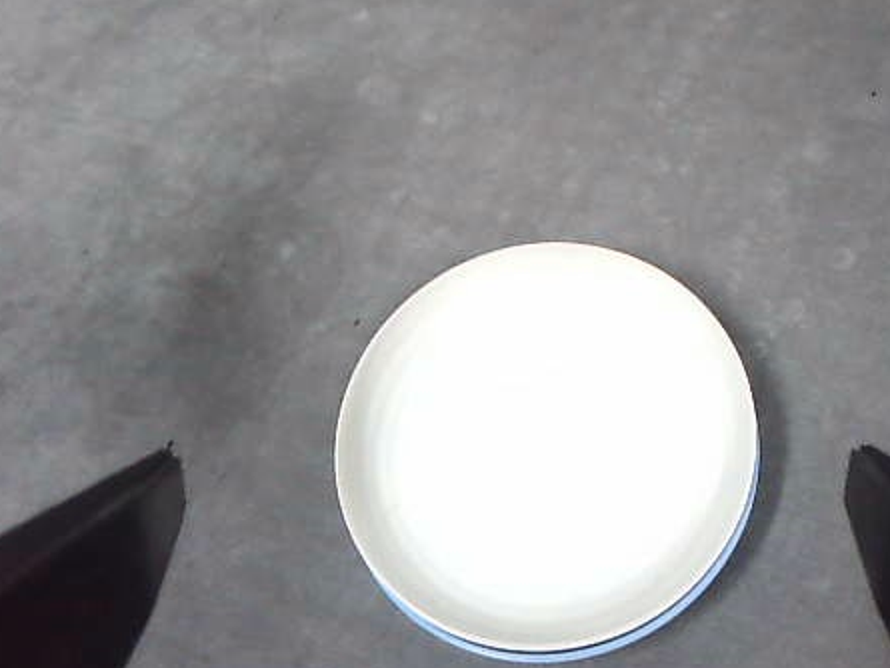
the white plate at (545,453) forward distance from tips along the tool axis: 28.2 cm
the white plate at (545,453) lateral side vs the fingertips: right
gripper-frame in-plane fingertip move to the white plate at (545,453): 1.5 cm to the right and 18.1 cm down
